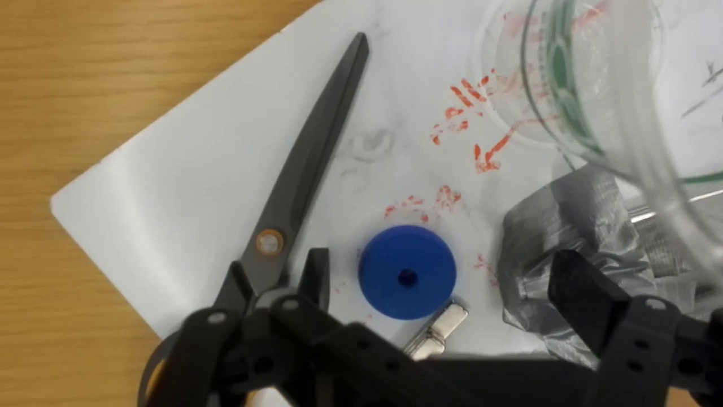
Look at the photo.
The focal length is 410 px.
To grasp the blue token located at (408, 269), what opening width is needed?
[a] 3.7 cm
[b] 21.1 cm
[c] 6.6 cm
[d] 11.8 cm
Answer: [a]
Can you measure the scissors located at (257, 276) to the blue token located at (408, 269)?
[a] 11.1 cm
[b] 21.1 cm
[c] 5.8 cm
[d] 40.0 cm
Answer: [c]
